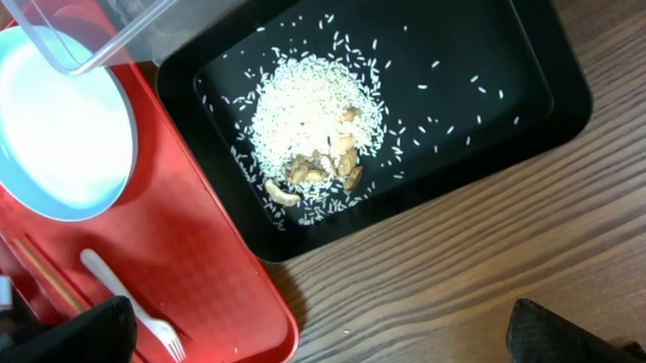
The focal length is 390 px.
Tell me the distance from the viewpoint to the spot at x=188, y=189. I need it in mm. 367 mm.
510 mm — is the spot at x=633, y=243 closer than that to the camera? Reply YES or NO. YES.
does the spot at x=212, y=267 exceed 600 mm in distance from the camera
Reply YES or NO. NO.
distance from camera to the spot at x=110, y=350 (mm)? 85 mm.
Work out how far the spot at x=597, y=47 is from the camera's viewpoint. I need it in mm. 262 mm.
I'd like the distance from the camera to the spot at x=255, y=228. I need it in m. 0.347 m.
